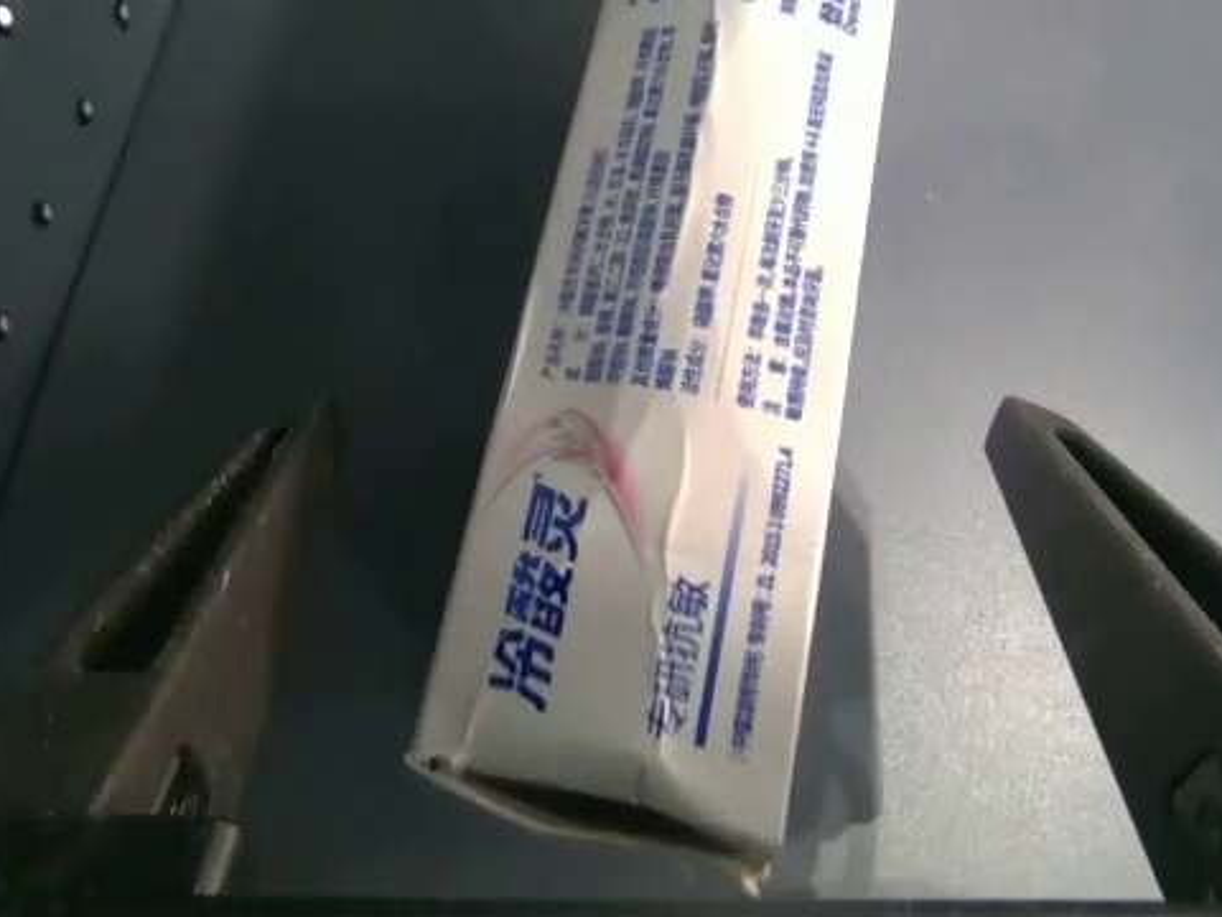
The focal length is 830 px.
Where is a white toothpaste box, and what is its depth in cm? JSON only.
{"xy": [612, 701], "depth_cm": 9.0}
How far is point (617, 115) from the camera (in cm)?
10.9
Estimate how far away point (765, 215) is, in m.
0.104
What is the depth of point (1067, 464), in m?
0.102
